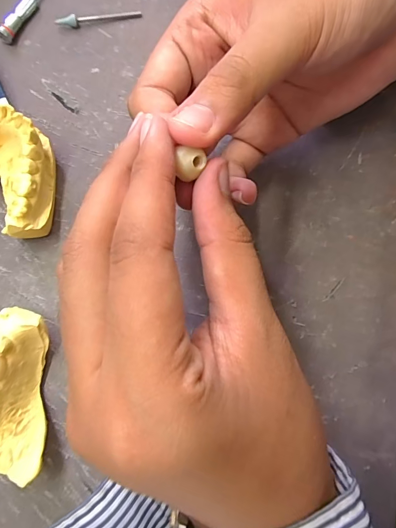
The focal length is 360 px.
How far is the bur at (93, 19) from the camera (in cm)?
20.4
